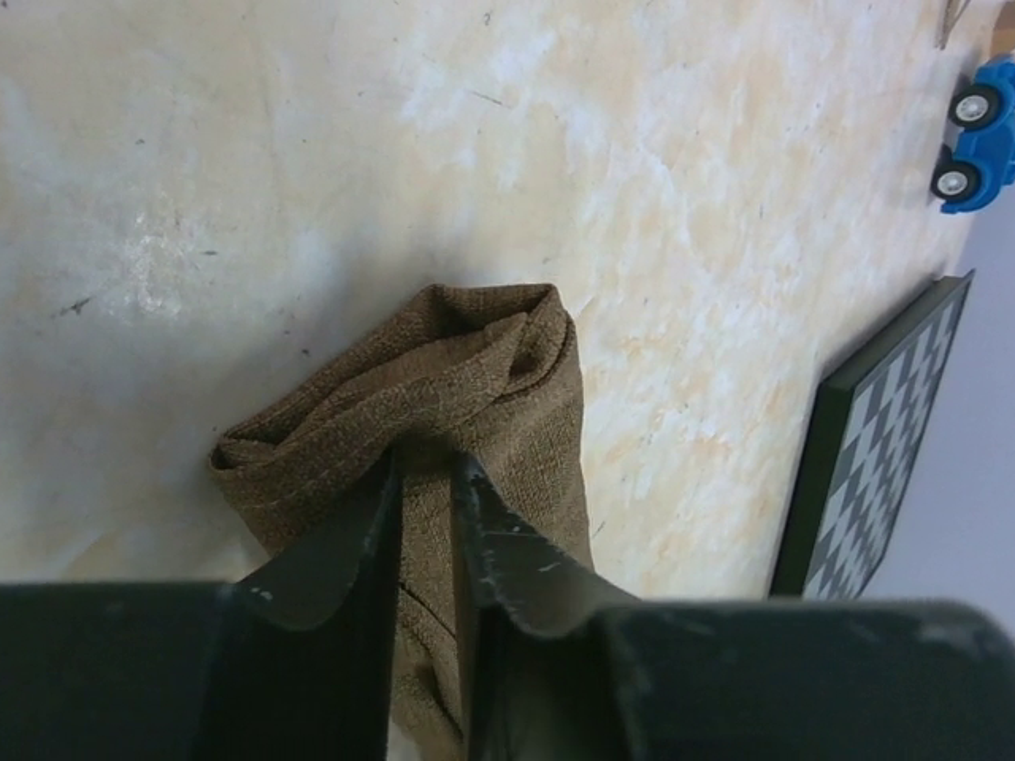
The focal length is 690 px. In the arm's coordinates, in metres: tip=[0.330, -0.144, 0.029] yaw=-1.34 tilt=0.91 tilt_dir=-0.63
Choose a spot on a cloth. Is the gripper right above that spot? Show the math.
Cloth: pixel (457, 379)
Going straight down, the gripper lands at: (425, 469)
Error right in the picture ≈ -0.001 m
Error up in the picture ≈ 0.023 m
Picture right, in the arm's axes = (cos(yaw), sin(yaw)) = (cos(-1.34), sin(-1.34)) = (0.229, -0.973)
Picture up, in the arm's axes = (-sin(yaw), cos(yaw)) = (0.973, 0.229)
Move = error right * picture right + error up * picture up = -0.001 * (0.229, -0.973) + 0.023 * (0.973, 0.229) = (0.022, 0.006) m
New position = tip + move = (0.330, -0.144) + (0.022, 0.006) = (0.352, -0.138) m
Distance to move = sqrt(0.022^2 + 0.006^2) = 0.023 m
Lined up (within 0.02 m)? 0.023 >= 0.02, so no
